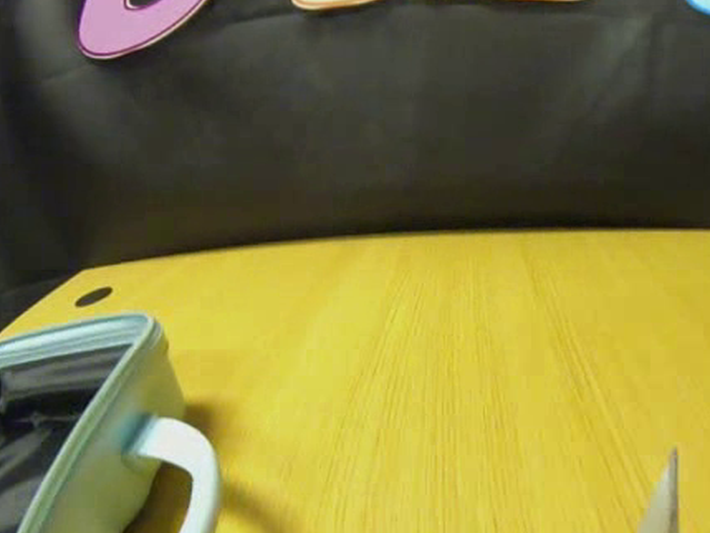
depth to the surface at column 498, row 517	21.9 cm.
Distance (the counter at column 494, row 381, the surface at column 202, row 318)	30.7 cm.
sensor-to-surface at column 361, row 328 distance	43.8 cm.
